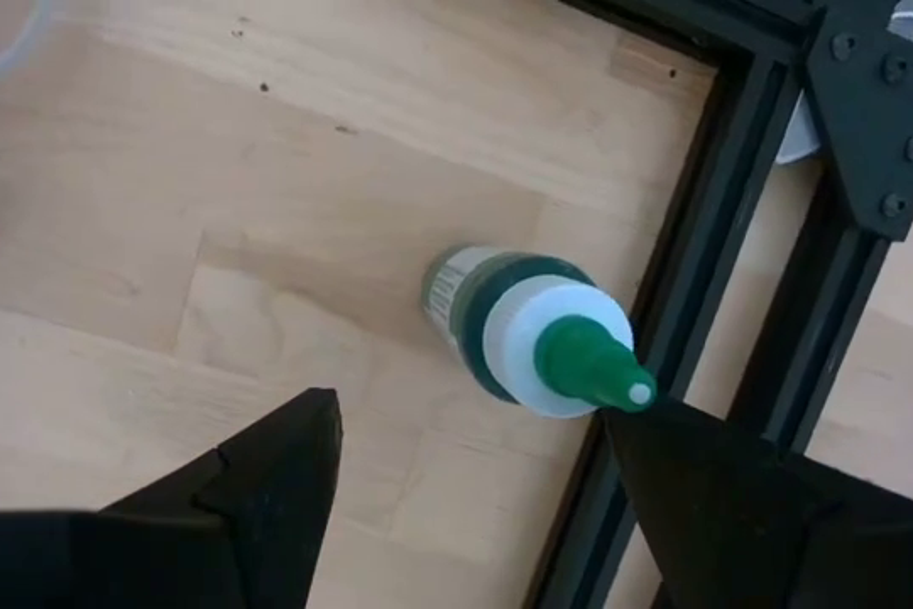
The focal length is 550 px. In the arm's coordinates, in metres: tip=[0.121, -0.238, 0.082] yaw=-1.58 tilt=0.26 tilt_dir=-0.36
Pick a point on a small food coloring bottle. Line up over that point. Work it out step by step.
Small food coloring bottle: at (531, 330)
Going straight down, the gripper lands at: (461, 376)
Error right in the image ≈ 0.011 m
Error up in the image ≈ 0.013 m
Image right, in the arm's axes = (cos(yaw), sin(yaw)) = (cos(-1.58), sin(-1.58)) = (-0.009, -1.000)
Image up, in the arm's axes = (-sin(yaw), cos(yaw)) = (1.000, -0.009)
Move = error right × image right + error up × image up = 0.011 × (-0.009, -1.000) + 0.013 × (1.000, -0.009) = (0.013, -0.011) m
Target = tip + move = (0.121, -0.238) + (0.013, -0.011) = (0.134, -0.249) m
Distance to move = √(0.013² + (-0.011)²) = 0.017 m
Lined up to begin with (within 0.02 m)? 0.017 < 0.02, so yes
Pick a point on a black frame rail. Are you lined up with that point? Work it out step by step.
Black frame rail: at (675, 322)
Going straight down, the gripper lands at: (461, 376)
Error right in the image ≈ 0.085 m
Error up in the image ≈ 0.004 m
Image right, in the arm's axes = (cos(yaw), sin(yaw)) = (cos(-1.58), sin(-1.58)) = (-0.009, -1.000)
Image up, in the arm's axes = (-sin(yaw), cos(yaw)) = (1.000, -0.009)
Move = error right × image right + error up × image up = 0.085 × (-0.009, -1.000) + 0.004 × (1.000, -0.009) = (0.003, -0.085) m
Target = tip + move = (0.121, -0.238) + (0.003, -0.085) = (0.124, -0.323) m
Distance to move = √(0.003² + (-0.085)²) = 0.085 m
Lined up (within 0.02 m)? 0.085 ≥ 0.02, so no
